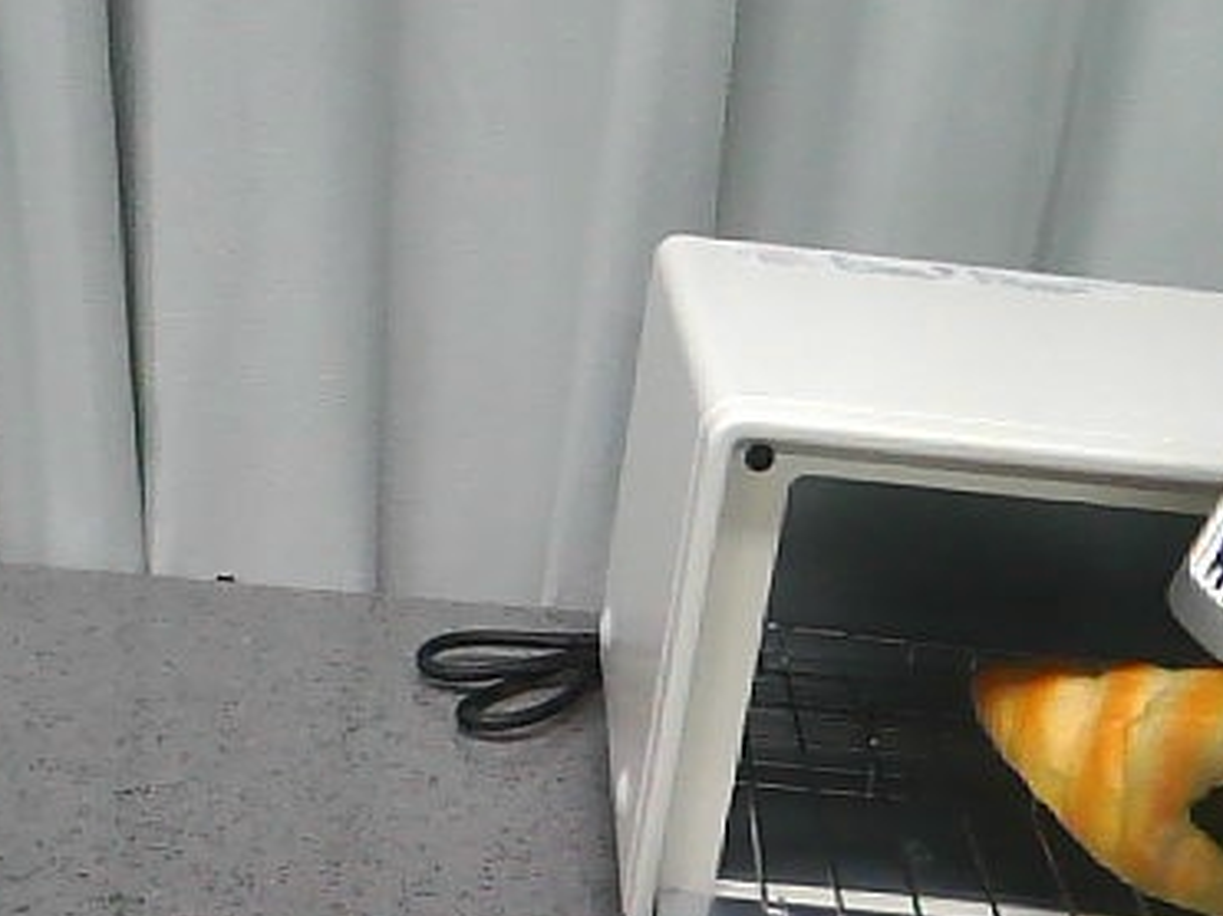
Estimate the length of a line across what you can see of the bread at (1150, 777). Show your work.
Actual size: about 7.0 cm
Endpoints: (1150, 667), (1150, 894)
Apparent size = 894 - 667 = 227 px
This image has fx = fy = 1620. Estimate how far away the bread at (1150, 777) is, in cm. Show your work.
Depth = focal length * actual size / apparent size = 1620 * 7.0 / 227 = 50.0 cm
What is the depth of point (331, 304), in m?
0.698
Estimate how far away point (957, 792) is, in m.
0.576
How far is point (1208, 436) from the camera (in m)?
0.450
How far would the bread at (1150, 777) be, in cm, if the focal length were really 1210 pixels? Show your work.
Depth = focal length * actual size / apparent size = 1210 * 7.0 / 227 = 37.3 cm
